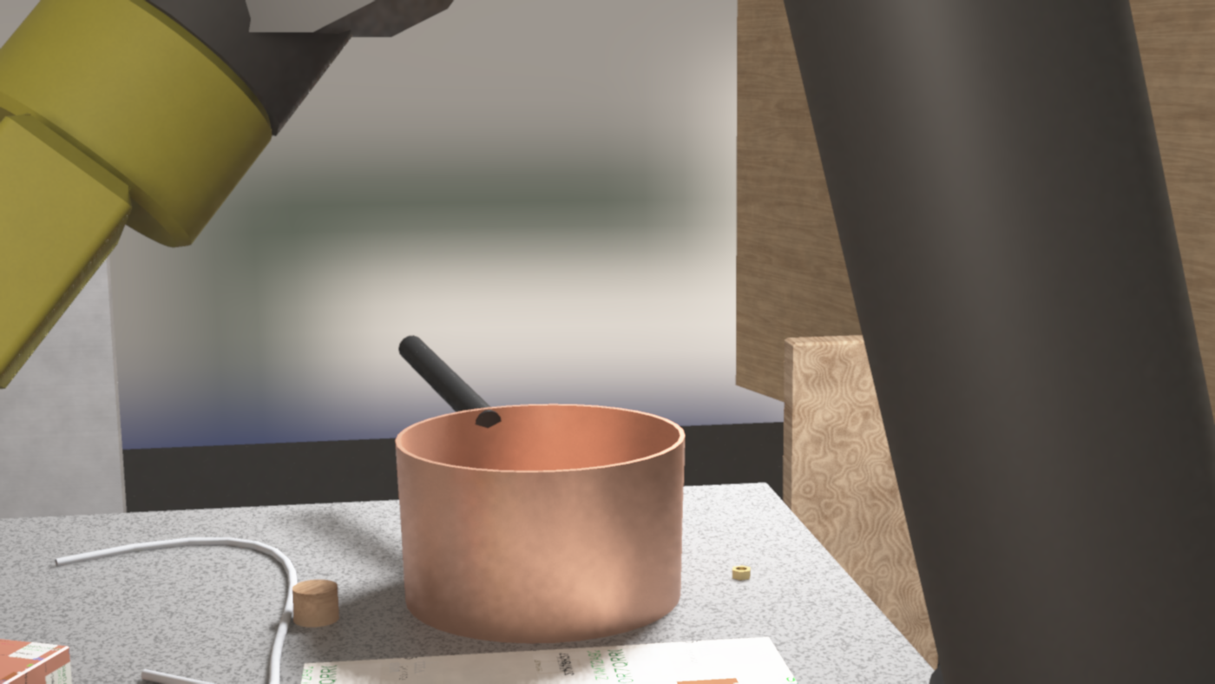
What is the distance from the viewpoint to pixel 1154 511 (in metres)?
0.34

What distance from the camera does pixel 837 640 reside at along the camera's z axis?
3.337 feet

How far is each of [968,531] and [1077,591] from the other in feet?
0.09

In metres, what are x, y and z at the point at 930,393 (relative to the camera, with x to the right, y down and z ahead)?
(0.071, 0.011, 0.346)

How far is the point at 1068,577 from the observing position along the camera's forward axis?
1.115 feet

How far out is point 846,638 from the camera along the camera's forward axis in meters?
1.02

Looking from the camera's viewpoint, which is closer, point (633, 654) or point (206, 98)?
point (206, 98)

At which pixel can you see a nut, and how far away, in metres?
(741, 573), 1.134 metres

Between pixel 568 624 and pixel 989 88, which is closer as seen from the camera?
pixel 989 88

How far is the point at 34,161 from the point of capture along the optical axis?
39.2cm

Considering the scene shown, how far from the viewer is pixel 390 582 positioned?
3.736 ft

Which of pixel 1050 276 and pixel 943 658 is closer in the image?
pixel 1050 276

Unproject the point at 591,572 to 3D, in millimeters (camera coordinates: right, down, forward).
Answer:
(-10, 149, 1014)

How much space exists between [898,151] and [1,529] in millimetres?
1117

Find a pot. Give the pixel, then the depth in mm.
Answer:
[537,522], 1001 mm

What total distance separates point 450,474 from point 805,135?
4.62 metres

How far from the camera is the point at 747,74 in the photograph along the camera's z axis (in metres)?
5.81

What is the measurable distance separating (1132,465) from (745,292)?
5.65m

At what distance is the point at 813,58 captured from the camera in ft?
1.14
